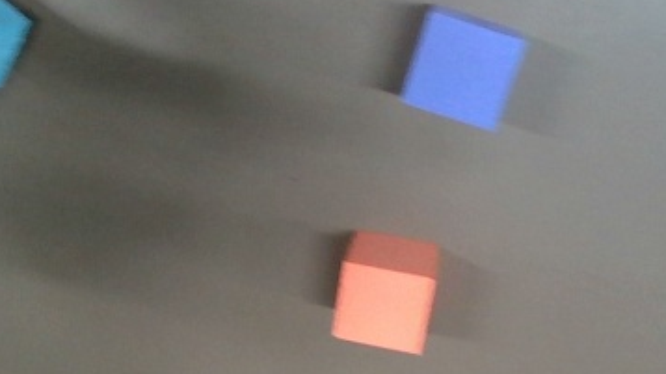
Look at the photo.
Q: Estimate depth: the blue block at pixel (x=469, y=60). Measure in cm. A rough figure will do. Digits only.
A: 44
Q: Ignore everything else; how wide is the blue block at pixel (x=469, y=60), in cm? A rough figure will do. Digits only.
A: 6
